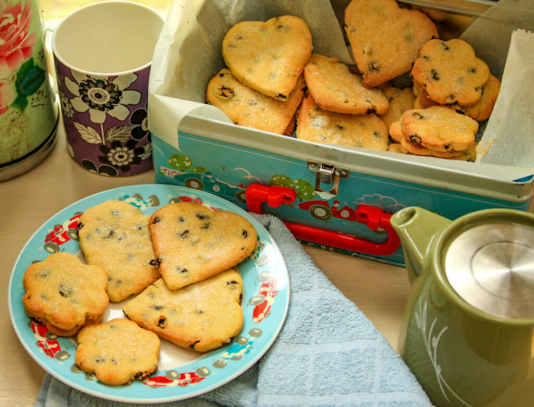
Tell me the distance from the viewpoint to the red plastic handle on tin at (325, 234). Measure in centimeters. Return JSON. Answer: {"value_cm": 64.8}
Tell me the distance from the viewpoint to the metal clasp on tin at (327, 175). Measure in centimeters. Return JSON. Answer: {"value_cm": 60.2}
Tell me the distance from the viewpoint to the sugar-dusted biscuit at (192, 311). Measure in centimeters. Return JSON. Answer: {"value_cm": 58.0}
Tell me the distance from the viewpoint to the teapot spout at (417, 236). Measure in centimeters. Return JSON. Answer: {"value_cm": 52.8}
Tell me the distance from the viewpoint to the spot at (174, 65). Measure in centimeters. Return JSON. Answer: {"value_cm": 64.2}
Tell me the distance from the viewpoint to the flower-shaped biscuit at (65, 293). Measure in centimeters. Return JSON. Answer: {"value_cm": 57.3}
